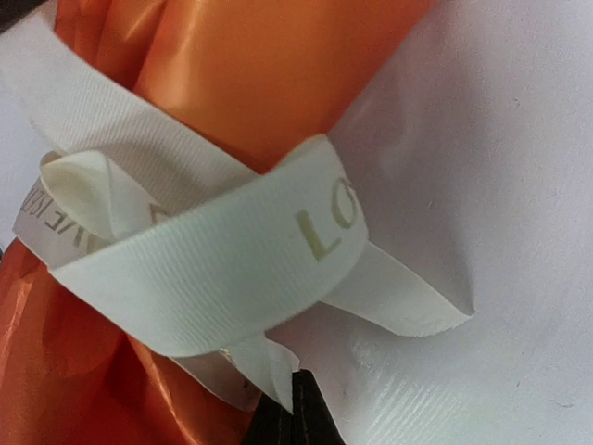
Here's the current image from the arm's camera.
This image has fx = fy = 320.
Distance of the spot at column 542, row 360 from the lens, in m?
0.099 m

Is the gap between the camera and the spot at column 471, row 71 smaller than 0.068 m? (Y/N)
N

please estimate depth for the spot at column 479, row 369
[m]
0.109 m

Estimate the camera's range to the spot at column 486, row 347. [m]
0.107 m

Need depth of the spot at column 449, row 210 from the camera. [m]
0.110 m

